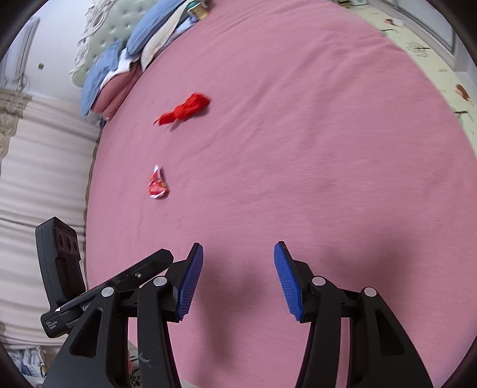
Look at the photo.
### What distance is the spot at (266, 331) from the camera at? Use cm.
Around 22.0 centimeters.

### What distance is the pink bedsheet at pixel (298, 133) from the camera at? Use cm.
Around 24.9 centimeters.

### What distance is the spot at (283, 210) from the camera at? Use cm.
Around 24.5 centimeters.

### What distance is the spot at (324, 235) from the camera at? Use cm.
Around 20.7 centimeters.

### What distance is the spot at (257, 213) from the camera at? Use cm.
Around 26.6 centimeters.

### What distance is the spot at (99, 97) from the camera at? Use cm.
Around 100.8 centimeters.

